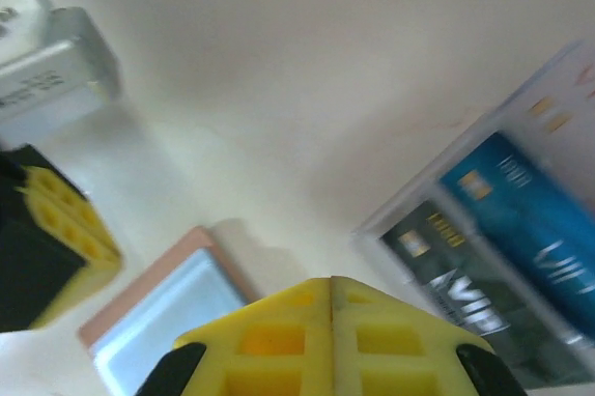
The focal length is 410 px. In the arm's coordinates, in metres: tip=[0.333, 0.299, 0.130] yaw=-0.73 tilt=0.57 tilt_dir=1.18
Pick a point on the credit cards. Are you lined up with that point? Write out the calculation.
Credit cards: pixel (556, 237)
Spot straight below the gripper: (374, 240)
Error right in the picture ≈ 0.068 m
Error up in the picture ≈ 0.007 m
Picture right, in the arm's axes = (cos(yaw), sin(yaw)) = (cos(-0.73), sin(-0.73)) = (0.745, -0.667)
Picture up, in the arm's axes = (-sin(yaw), cos(yaw)) = (0.667, 0.745)
Move = error right × picture right + error up × picture up = 0.068 × (0.745, -0.667) + 0.007 × (0.667, 0.745) = (0.055, -0.040) m
Target = tip + move = (0.333, 0.299) + (0.055, -0.040) = (0.388, 0.259) m
Length of the move = √(0.055² + (-0.040)²) = 0.068 m
Lined up (within 0.02 m)? 0.068 ≥ 0.02, so no
